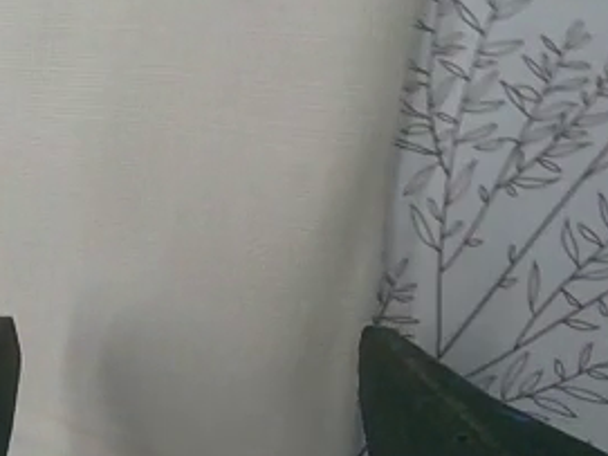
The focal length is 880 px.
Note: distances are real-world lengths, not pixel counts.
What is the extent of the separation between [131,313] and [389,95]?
6.4 centimetres

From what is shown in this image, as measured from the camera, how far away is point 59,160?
16.7cm

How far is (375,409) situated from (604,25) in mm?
74

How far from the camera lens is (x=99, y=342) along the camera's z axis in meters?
0.172

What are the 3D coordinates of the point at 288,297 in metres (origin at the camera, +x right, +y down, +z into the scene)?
(-0.003, 0.013, 0.163)

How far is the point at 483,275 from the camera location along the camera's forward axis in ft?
0.541

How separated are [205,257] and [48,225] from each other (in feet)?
0.108

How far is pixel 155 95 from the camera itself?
163mm

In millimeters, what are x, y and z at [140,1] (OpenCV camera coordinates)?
(-31, -42, 161)

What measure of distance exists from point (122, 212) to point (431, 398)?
7.7cm

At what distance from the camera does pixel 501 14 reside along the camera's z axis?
15.5 cm

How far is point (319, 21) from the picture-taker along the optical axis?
15.8cm

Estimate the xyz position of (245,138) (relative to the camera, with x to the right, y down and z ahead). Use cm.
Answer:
(-1.1, -1.6, 16.1)

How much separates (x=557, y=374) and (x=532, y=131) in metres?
0.045

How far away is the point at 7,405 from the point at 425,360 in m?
0.072

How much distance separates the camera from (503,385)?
0.553ft

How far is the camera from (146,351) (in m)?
0.170

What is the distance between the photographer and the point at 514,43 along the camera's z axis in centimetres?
15.6
